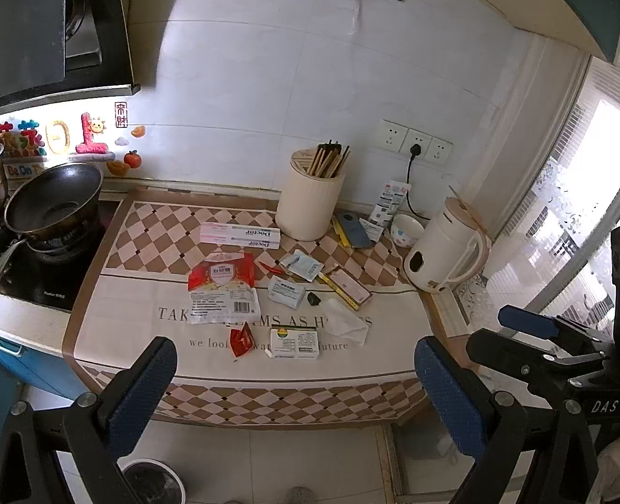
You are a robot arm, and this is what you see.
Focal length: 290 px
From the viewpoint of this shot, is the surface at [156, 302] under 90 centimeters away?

Yes

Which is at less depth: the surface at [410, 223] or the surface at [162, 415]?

surface at [162, 415]

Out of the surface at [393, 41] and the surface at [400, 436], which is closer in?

surface at [393, 41]

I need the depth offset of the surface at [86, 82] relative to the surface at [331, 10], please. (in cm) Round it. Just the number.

-9

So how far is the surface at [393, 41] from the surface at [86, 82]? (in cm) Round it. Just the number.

75

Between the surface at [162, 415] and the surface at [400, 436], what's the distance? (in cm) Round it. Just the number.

110

